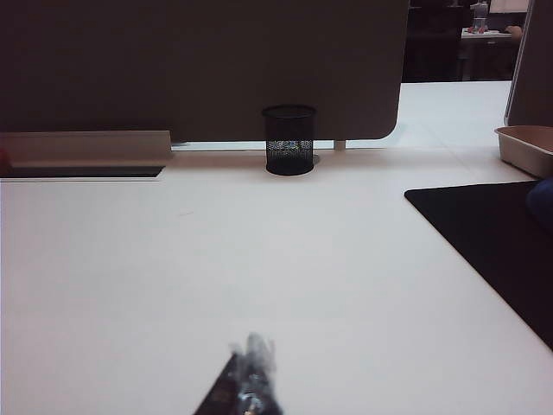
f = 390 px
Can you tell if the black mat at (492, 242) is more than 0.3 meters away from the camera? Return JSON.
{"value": true}
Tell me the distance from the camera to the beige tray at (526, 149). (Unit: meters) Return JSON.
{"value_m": 0.622}
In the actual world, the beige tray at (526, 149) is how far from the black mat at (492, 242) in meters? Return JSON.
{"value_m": 0.262}
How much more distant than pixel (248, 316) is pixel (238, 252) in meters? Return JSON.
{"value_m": 0.097}
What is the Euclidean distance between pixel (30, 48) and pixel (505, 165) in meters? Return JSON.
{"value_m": 0.845}
